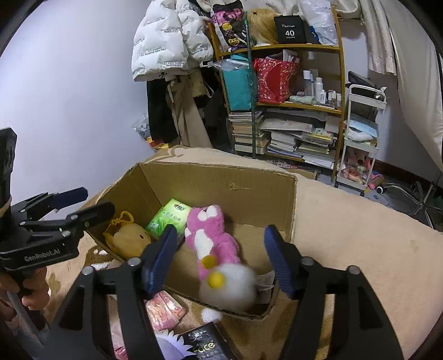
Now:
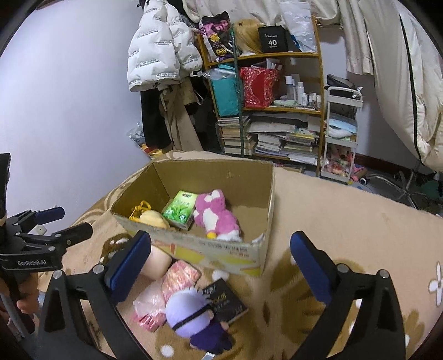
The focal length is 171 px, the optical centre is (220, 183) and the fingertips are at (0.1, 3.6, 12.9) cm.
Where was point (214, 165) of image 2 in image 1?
[213, 172]
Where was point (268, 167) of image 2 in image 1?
[288, 180]
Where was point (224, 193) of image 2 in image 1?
[223, 210]
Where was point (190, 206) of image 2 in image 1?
[181, 222]
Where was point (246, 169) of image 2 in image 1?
[255, 181]
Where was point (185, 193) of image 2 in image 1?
[177, 204]
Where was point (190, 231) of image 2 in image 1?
[178, 252]
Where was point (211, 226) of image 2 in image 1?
[204, 253]
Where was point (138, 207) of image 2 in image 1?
[115, 221]
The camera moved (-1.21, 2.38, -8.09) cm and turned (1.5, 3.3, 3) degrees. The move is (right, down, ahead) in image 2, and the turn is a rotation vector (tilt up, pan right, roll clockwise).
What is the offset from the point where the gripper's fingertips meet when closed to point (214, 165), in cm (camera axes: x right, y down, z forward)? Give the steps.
In image 1: (213, 172)
Lens distortion: small
With the camera's turn undone = (213, 172) rotated by (-1.5, -3.3, -3) degrees = (203, 177)
Parallax in y = 177 − 165 = 12 px
Pixels from centre = 177 − 183 = -6 px
Depth = (focal length × move down − pixels from centre × move ahead) ÷ parallax = (171 × 2.38 − (-6) × (-8.09)) ÷ 12 = (406.98 − 48.54) ÷ 12 = 358.44 ÷ 12 = 29.9 cm
Right of the camera = (x − centre x) × depth ÷ focal length = (214 − 220) × 29.9 ÷ 171 = -1.0 cm
Down from the camera = (y − centre y) × depth ÷ focal length = (165 − 183) × 29.9 ÷ 171 = -3.1 cm
From the fingertips = (right, down, depth) − fingertips = (-1.0, -3.1, 29.9) − (0.1, 3.6, 12.9) = (-1.1, -6.7, 17.0) cm
Would closing now pinch that exact spot? no
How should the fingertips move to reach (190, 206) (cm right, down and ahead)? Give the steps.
In image 1: (181, 222)
Lens distortion: small
With the camera's turn undone = (181, 222) rotated by (-1.5, -3.3, -3) degrees = (172, 230)
Parallax in y = 230 − 206 = 24 px
Pixels from centre = 230 − 183 = 47 px
Depth = (focal length × move down − pixels from centre × move ahead) ÷ parallax = (171 × 2.38 − 47 × (-8.09)) ÷ 24 = (406.98 − (-380.23)) ÷ 24 = 787.21 ÷ 24 = 32.8 cm
Right of the camera = (x − centre x) × depth ÷ focal length = (190 − 220) × 32.8 ÷ 171 = -5.8 cm
Down from the camera = (y − centre y) × depth ÷ focal length = (206 − 183) × 32.8 ÷ 171 = 4.4 cm
From the fingertips = (right, down, depth) − fingertips = (-5.8, 4.4, 32.8) − (0.1, 3.6, 12.9) = (-5.9, 0.8, 19.9) cm
Would closing now pinch that exact spot? no
